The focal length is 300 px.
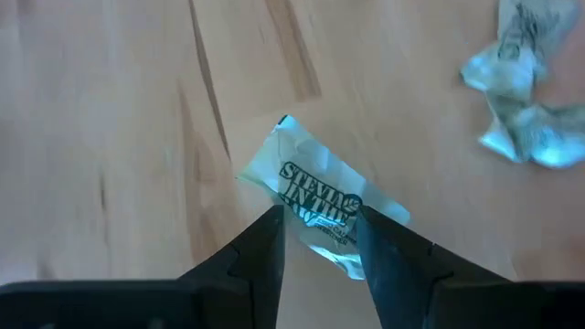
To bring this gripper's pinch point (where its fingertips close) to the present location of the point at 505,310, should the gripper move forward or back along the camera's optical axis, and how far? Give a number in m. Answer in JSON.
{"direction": "back", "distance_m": 0.068}

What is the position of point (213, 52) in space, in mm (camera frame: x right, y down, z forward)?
(-36, -51, 130)

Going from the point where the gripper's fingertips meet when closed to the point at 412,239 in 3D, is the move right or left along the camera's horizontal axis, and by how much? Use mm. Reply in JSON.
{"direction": "right", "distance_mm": 21}

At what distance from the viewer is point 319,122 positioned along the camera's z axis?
119 millimetres

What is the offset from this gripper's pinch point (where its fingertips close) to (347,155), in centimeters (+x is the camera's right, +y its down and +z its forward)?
(1.0, -2.3, 0.5)

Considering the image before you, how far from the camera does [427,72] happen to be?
119mm

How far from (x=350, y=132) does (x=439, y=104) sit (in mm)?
36

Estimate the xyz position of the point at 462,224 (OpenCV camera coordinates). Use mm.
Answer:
(60, 21, 106)

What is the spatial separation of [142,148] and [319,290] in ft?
0.299

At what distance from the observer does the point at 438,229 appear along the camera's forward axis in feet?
0.348

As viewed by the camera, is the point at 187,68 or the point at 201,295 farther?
the point at 187,68

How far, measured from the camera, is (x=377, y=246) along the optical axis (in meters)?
0.085

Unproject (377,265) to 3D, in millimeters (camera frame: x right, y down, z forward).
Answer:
(24, 28, 85)

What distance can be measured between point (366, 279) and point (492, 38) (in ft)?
0.355

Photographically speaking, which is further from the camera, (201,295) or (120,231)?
(120,231)

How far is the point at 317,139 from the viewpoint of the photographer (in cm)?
11.7

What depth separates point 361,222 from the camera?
0.327 ft

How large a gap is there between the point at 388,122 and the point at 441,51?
0.038 meters

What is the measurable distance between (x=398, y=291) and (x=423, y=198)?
0.046 meters

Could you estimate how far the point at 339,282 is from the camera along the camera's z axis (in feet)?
0.346

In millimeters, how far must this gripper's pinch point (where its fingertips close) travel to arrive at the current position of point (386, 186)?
27

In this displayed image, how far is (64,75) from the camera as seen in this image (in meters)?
0.135

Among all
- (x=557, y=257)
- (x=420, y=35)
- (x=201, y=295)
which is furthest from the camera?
(x=420, y=35)

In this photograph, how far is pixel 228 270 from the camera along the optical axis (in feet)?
0.201

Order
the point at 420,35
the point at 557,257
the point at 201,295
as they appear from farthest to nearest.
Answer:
1. the point at 420,35
2. the point at 557,257
3. the point at 201,295

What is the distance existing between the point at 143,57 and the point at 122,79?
0.014 meters

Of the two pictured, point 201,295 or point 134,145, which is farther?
point 134,145
